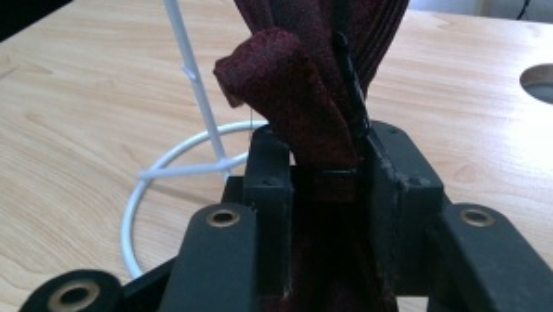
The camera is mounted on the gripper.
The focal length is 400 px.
The camera is separated from the bunched fabric at 320,4 by 3.7 inches.
The camera is separated from the spot at pixel 531,153 by 9.1 inches.
The camera is separated from the spot at pixel 195,129 by 11.7 inches.
The camera is separated from the spot at pixel 518,117 by 10.0 inches.
The camera is separated from the spot at pixel 12,188 by 11.3 inches.
The camera is separated from the spot at pixel 490,21 by 13.3 inches.
In this image, the depth of the spot at pixel 0,166 is roughly 12.1 inches.
The picture puts the spot at pixel 368,223 at a depth of 3.6 inches.
